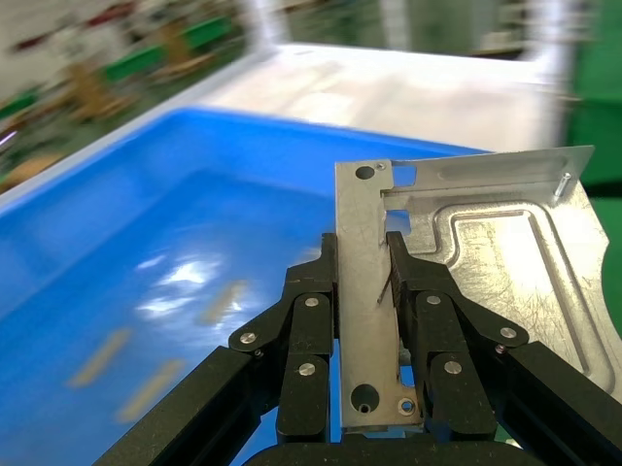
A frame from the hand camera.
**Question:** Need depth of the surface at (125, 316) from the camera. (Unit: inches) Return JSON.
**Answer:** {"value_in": 14.4}

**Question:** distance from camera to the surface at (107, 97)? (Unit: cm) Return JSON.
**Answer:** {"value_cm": 314.9}

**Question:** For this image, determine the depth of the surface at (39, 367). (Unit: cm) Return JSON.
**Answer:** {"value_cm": 33.7}

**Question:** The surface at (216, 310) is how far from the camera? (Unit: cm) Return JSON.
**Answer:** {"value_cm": 35.4}

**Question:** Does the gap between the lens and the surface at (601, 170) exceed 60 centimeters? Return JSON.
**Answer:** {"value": true}

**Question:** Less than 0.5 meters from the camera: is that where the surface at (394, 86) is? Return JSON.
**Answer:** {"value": false}

